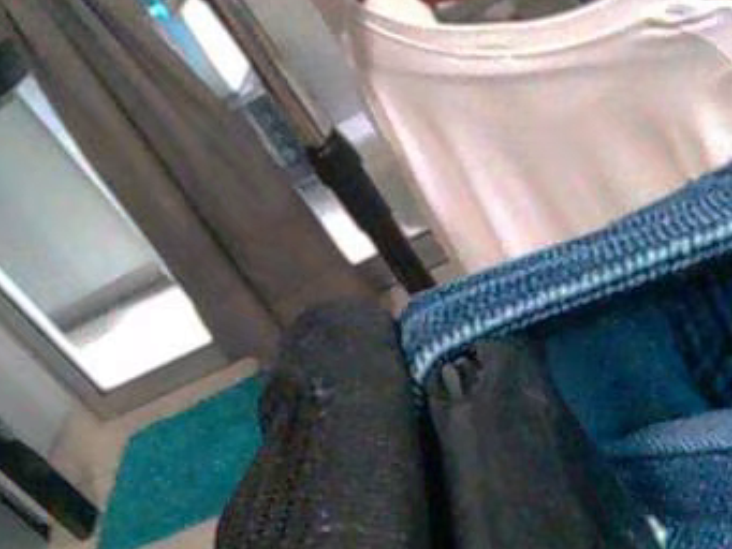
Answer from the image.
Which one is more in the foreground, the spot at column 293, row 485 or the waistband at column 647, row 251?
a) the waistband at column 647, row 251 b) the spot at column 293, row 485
b) the spot at column 293, row 485
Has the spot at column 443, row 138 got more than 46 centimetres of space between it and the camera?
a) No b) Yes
b) Yes
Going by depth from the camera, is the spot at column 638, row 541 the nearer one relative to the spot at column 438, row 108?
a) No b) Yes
b) Yes
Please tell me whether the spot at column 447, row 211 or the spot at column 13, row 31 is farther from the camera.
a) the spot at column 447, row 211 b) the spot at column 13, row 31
b) the spot at column 13, row 31
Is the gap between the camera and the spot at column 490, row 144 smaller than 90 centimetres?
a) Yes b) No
a) Yes
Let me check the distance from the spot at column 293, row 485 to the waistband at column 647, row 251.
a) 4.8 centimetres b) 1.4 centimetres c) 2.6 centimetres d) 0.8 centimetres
a) 4.8 centimetres
